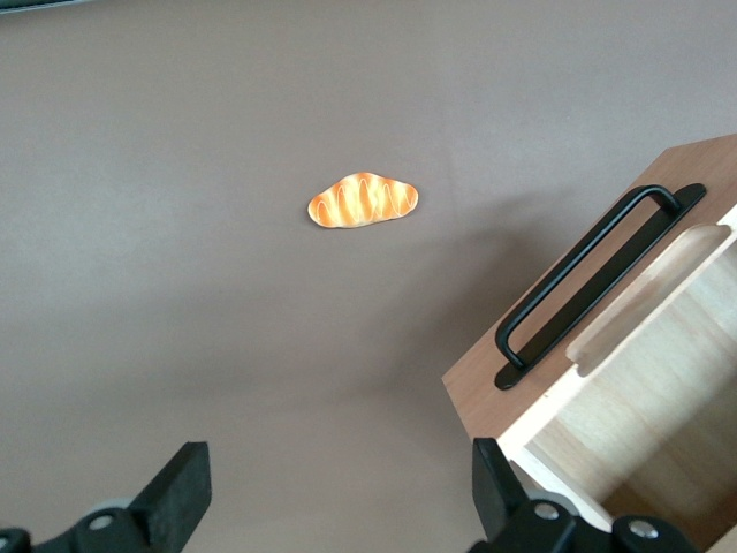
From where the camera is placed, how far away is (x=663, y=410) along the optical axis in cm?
40.2

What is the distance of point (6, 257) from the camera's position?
1.861 feet

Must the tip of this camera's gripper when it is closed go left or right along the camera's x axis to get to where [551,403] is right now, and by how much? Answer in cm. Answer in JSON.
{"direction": "right", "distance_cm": 12.9}

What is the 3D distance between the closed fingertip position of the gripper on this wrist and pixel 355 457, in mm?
496

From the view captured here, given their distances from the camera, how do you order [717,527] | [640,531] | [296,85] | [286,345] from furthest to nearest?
[286,345] > [296,85] > [717,527] > [640,531]

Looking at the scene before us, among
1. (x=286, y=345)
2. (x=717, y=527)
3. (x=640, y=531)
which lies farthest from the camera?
(x=286, y=345)

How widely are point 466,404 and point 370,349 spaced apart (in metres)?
0.253

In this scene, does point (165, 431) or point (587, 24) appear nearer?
point (587, 24)

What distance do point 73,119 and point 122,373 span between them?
1.077 ft

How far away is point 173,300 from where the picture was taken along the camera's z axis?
1.909ft

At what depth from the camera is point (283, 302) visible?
0.587 m

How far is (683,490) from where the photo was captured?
16.21 inches

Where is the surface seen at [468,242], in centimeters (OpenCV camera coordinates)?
(12.6, -5.3, 58.4)

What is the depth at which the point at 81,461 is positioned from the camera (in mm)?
609

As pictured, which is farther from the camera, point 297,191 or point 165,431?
point 165,431

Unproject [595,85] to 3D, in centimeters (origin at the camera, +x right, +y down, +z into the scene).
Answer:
(28.3, -24.9, 56.0)

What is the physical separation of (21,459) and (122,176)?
410mm

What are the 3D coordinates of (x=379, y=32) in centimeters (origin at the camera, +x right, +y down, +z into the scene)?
(0.9, -30.6, 54.3)

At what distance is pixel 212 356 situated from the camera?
59.4cm

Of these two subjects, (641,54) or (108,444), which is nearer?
(641,54)

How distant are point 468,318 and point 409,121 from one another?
0.873 feet

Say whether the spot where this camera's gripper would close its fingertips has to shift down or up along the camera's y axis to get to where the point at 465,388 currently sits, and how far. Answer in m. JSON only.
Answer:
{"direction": "down", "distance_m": 0.038}

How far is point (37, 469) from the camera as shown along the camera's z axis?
0.608m

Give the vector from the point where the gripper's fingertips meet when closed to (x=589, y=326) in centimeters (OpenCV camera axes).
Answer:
(16.1, -2.3, 14.1)

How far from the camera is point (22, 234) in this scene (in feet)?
1.850

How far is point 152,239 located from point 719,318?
62.0 cm

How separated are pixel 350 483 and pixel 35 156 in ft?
1.938
